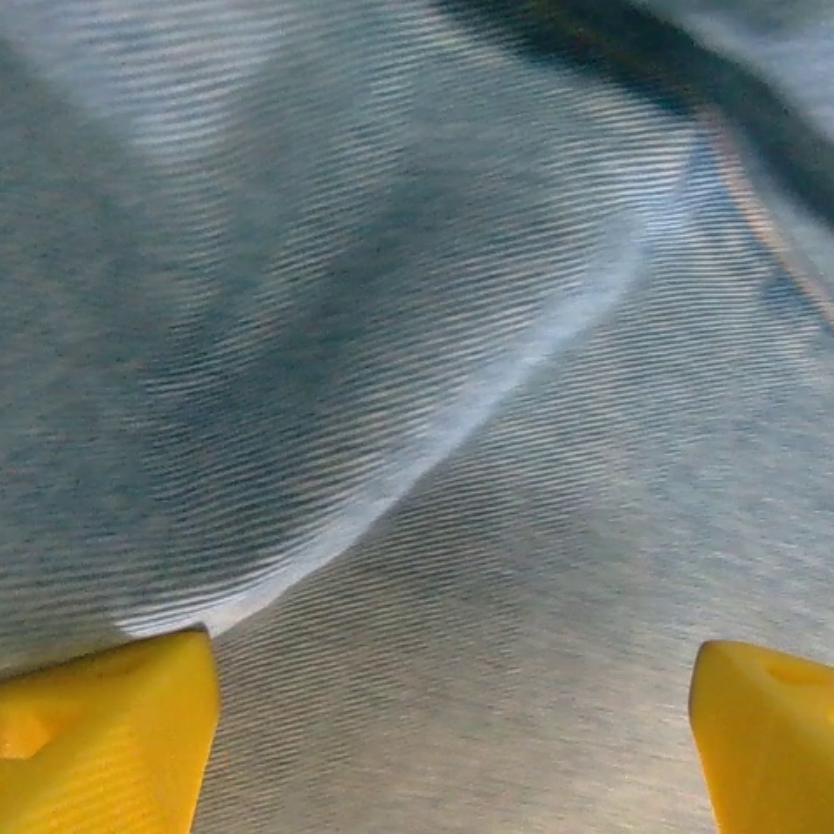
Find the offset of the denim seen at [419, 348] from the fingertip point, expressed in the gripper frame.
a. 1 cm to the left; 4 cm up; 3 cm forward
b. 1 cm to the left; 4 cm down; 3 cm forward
a

